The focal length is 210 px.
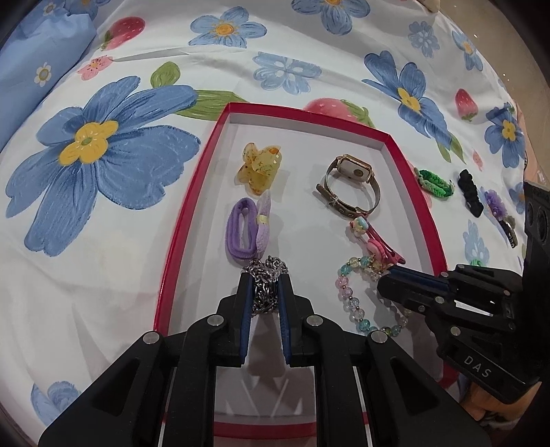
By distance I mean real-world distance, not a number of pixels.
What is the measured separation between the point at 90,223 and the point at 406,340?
0.271 metres

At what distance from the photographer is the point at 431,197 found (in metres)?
0.218

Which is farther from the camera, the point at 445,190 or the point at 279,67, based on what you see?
the point at 279,67

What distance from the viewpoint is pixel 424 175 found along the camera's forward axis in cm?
22.1

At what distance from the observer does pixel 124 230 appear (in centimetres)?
13.5

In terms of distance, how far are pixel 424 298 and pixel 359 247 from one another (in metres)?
0.072

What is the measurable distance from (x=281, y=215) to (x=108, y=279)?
0.463 feet

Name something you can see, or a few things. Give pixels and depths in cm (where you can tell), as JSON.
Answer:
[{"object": "silver chain", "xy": [265, 285]}, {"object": "red tray", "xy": [179, 220], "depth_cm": 12.5}]

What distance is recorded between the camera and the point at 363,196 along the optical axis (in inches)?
7.72

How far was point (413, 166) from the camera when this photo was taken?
0.786 ft

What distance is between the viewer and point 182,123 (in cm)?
19.8

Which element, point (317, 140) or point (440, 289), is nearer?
point (440, 289)

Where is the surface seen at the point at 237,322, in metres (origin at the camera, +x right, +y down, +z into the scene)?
(-0.011, 0.039, 0.079)

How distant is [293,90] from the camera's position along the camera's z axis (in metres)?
0.281

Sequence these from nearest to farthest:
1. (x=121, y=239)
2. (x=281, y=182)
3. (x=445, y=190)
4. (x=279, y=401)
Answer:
(x=279, y=401)
(x=121, y=239)
(x=281, y=182)
(x=445, y=190)

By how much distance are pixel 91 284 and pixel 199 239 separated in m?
0.091

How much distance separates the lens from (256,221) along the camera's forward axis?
5.72 inches

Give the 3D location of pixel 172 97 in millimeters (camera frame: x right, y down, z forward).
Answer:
(-118, -165, 217)
